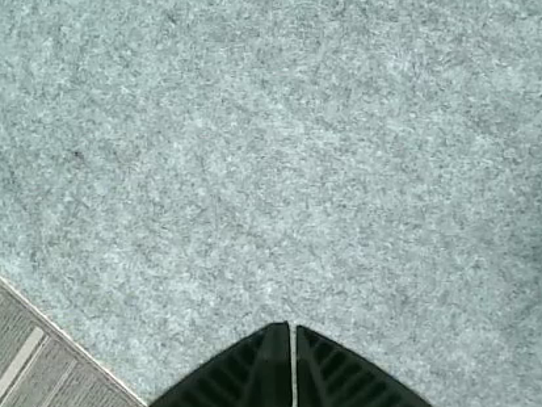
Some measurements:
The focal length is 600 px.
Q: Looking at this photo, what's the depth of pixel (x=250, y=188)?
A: 9.0 inches
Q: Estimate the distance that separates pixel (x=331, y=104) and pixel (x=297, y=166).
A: 1.1 inches
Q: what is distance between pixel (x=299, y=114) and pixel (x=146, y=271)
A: 3.3 inches
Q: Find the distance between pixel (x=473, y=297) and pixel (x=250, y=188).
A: 3.7 inches
